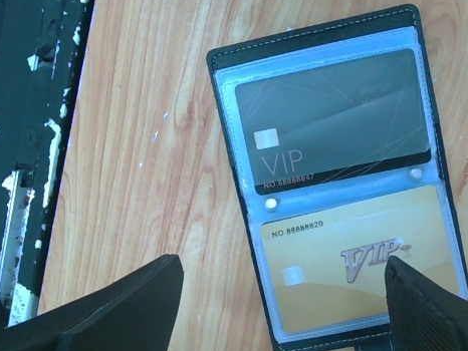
If the hand keeps moving straight where it points, how far until the fingertips are level with the gold card at <329, 247>? It's 3.7 centimeters.
For alignment with the dark card at <332, 120>, what lateral step should the arm take? Best guess: 2.3 centimeters to the right.
Are you pointing at the gold card at <329, 247> closely enough that the miss is under 2 centimeters? Answer yes or no. No.
what's the side-to-side gap from the fingers to the card holder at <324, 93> Approximately 1.9 centimeters to the right.
What is the remaining forward travel for the fingers to reach the dark card at <332, 120>? 8.2 centimeters more.
